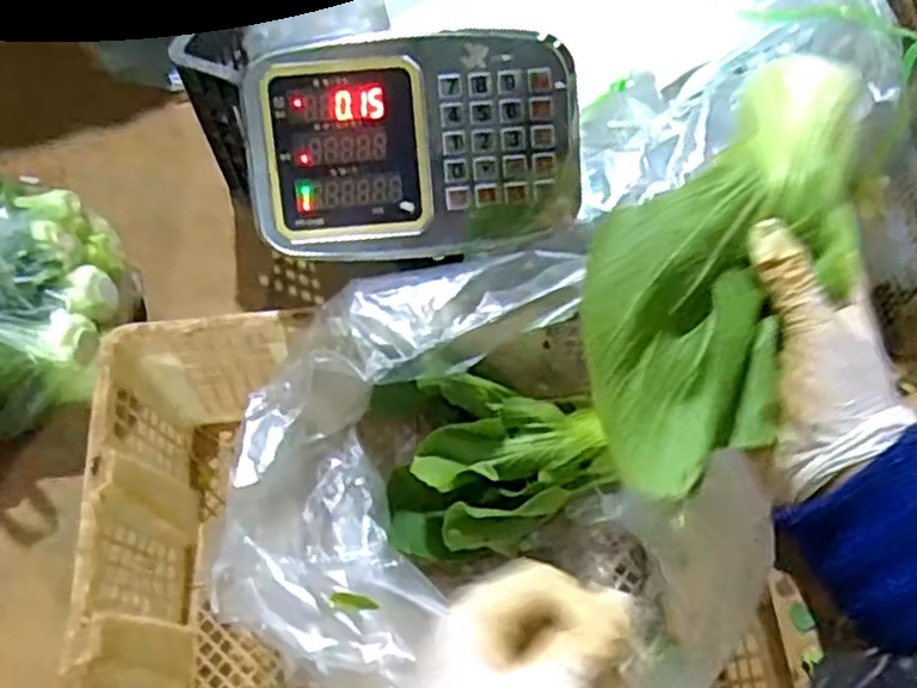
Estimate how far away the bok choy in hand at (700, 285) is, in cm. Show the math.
Endpoints: (842, 64), (624, 484)
Actual size ≈ 20.3 cm
Size in the image = √((842 - 624)² + (484 - 64)²) = 473 px
Focal length ≈ 820 px
Depth = focal length · actual size / size in the image = 820 · 20.3 / 473 = 35.2 cm
